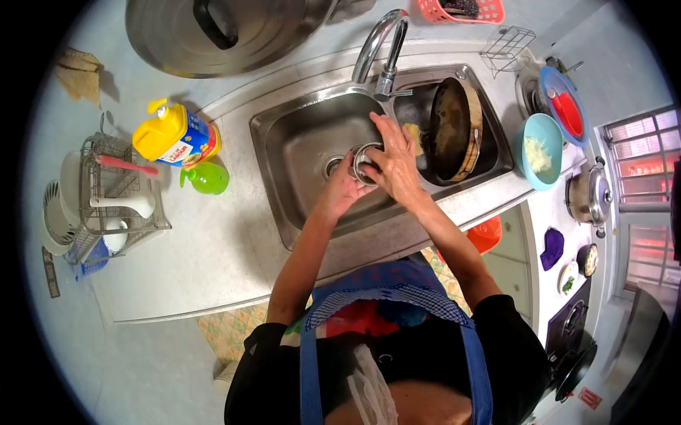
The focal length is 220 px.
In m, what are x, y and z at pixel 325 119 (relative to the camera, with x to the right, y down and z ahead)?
(-0.105, -0.313, 0.702)

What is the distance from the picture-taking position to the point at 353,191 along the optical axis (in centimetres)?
42.8

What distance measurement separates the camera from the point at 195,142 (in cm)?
41.7

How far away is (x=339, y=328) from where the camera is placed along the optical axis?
0.23 metres

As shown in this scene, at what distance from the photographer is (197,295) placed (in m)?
0.52

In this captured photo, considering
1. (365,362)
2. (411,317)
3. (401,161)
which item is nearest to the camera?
(365,362)

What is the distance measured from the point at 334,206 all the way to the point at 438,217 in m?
0.18

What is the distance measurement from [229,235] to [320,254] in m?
0.31

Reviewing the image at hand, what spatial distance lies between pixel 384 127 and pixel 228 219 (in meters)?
0.46

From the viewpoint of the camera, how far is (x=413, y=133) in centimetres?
71.4

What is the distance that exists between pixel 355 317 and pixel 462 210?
0.43 meters

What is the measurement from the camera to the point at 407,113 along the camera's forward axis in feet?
2.42

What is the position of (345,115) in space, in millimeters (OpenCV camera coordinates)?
(-38, -328, 703)

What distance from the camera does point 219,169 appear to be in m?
0.48

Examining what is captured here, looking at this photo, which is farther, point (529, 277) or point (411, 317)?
point (529, 277)

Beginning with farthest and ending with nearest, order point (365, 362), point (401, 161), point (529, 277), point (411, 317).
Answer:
1. point (529, 277)
2. point (401, 161)
3. point (411, 317)
4. point (365, 362)

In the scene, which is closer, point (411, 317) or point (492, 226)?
point (411, 317)

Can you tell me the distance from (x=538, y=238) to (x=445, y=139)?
0.52 meters

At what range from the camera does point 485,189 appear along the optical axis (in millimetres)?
551

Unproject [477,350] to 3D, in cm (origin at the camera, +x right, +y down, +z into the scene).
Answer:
(13.2, 15.2, 17.4)

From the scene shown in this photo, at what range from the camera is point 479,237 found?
2.425 feet

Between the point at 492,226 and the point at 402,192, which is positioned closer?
the point at 402,192

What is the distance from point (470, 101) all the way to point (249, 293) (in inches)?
30.26
